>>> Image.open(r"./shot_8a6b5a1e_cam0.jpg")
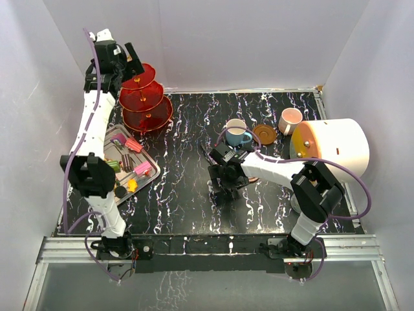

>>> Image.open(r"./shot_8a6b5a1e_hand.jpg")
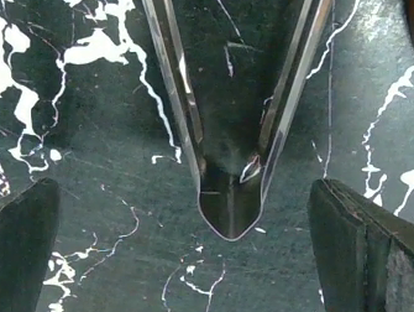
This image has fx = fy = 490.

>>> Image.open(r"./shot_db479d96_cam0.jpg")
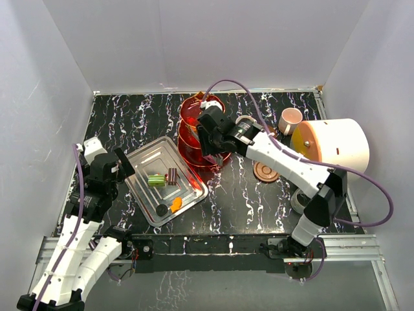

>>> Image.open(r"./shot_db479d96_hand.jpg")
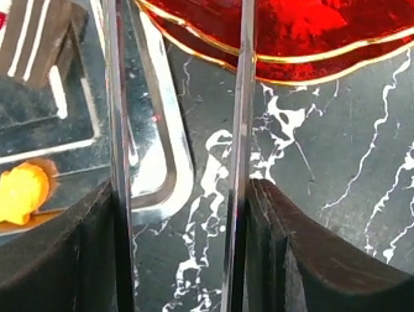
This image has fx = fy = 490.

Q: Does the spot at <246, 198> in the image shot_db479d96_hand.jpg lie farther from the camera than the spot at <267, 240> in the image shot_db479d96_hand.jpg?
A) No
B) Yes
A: B)
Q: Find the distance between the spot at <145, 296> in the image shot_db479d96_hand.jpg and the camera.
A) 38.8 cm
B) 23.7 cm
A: A)
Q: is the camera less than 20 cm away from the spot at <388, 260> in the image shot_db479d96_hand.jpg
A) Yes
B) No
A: B)
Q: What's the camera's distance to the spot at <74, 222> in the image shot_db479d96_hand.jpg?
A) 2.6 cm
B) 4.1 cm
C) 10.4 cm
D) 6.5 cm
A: C)
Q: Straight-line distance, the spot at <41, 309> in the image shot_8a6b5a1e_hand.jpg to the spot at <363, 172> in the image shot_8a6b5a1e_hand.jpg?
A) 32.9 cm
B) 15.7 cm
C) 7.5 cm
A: B)
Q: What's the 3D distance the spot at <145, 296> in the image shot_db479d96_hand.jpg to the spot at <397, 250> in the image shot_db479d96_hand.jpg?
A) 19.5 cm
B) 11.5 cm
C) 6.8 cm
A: A)
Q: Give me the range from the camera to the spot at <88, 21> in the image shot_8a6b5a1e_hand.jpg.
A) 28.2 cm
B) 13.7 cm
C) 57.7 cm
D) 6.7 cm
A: B)
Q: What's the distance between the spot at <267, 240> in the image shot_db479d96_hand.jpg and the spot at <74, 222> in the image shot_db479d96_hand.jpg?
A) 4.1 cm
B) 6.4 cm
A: A)
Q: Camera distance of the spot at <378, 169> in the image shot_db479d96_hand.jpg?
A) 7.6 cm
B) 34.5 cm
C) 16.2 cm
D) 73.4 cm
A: B)
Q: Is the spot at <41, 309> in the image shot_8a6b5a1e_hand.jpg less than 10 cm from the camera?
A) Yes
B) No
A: B)
